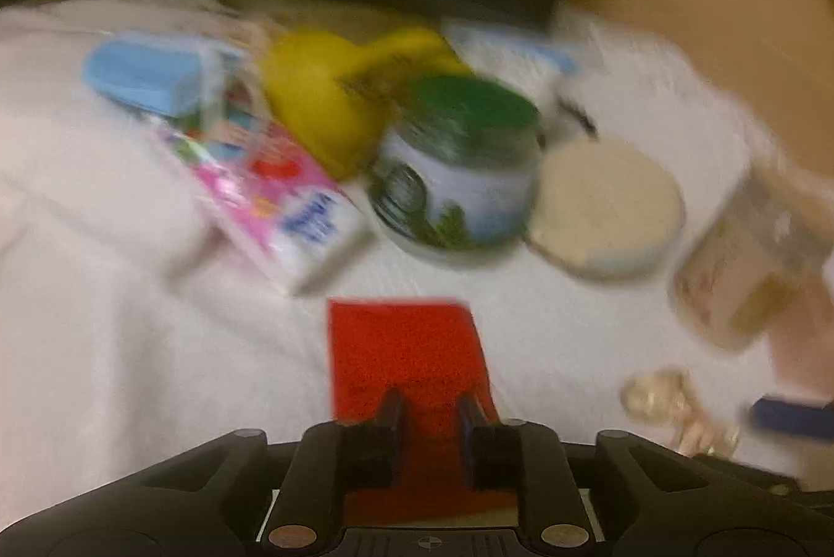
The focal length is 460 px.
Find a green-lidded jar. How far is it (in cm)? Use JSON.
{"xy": [452, 188], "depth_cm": 20.1}
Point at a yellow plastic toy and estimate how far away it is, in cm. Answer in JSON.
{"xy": [328, 87], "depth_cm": 21.3}
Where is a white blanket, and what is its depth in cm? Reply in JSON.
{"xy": [102, 335], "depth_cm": 15.4}
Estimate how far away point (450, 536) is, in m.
0.062
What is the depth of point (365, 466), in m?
0.096
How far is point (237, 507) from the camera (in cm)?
7.0
